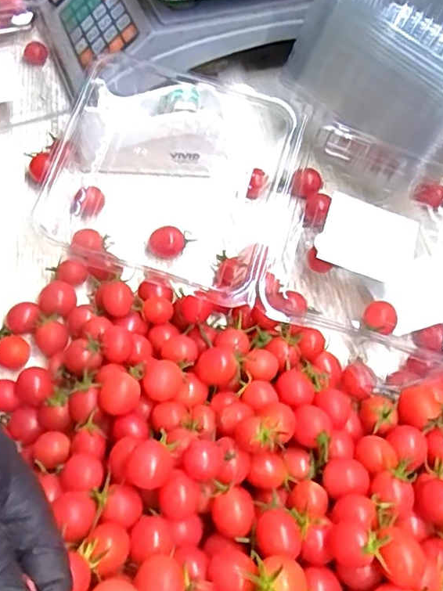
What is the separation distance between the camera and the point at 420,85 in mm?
448

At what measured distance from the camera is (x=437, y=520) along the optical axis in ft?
1.14

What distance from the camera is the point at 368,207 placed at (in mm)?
467

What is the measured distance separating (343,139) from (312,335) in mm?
169

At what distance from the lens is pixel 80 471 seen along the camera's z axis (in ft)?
1.09

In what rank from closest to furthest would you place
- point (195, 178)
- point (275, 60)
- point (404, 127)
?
point (404, 127), point (195, 178), point (275, 60)

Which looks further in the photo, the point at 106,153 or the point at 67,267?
the point at 106,153

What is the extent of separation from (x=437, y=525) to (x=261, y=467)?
105mm

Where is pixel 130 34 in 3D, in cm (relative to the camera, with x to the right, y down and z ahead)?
(-9.1, -26.2, 52.4)

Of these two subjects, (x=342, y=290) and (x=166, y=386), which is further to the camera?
(x=342, y=290)

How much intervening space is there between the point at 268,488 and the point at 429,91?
0.33m

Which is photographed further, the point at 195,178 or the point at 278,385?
the point at 195,178

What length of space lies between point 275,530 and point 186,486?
54mm

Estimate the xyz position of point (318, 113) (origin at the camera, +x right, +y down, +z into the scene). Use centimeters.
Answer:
(9.1, -17.4, 51.7)

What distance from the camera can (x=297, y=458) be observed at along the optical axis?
0.37 m

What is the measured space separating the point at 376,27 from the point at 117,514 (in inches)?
16.10

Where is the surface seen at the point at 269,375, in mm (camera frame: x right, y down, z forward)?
(33, 56, 397)

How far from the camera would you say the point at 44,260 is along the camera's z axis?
0.47 m

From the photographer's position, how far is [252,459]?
0.36 metres

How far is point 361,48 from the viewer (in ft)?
1.51

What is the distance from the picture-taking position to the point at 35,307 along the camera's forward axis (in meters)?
0.42

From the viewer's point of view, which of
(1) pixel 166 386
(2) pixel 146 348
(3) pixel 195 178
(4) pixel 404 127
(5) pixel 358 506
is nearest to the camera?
(5) pixel 358 506

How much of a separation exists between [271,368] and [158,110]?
0.855 feet
